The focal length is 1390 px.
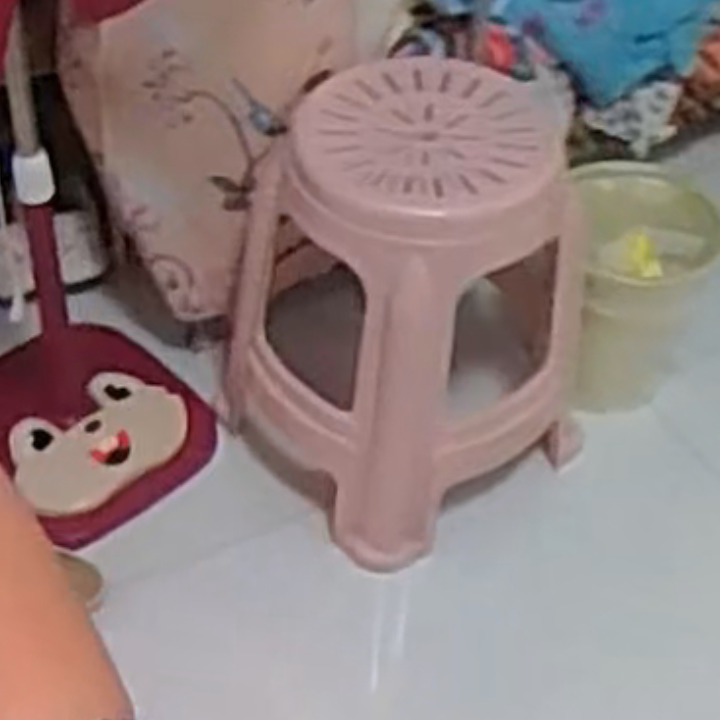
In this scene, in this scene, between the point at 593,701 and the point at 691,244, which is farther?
the point at 593,701

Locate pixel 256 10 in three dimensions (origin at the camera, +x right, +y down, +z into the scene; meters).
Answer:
(-0.107, -0.358, 1.433)

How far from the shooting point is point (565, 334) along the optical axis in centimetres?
159.3

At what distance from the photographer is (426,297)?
143.8cm

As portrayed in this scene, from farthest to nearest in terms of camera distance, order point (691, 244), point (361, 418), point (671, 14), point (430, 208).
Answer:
point (671, 14) > point (691, 244) > point (361, 418) > point (430, 208)

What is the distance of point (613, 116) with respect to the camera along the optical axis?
1.953 metres

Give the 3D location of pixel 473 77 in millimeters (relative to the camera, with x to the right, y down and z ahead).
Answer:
(122, -306, 1535)

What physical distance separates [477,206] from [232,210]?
34.4cm

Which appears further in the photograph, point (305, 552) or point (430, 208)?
point (305, 552)

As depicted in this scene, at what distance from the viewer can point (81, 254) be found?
1.843 m

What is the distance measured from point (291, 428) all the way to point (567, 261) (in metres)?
0.365

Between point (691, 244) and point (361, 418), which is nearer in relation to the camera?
point (361, 418)

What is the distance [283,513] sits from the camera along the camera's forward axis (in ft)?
5.417

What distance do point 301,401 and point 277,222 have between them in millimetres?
205

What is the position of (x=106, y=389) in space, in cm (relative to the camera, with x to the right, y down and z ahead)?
(-31.2, 3.6, 170.1)

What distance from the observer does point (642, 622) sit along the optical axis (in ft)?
6.746

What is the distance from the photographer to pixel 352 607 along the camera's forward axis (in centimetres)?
164.4

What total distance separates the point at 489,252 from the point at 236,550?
0.467 m

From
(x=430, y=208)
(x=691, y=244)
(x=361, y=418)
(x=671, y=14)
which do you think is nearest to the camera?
(x=430, y=208)

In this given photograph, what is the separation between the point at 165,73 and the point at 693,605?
1.080 meters

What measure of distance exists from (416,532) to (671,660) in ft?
1.983

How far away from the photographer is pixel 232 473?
5.549 feet

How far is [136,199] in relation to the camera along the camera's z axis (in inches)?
63.76
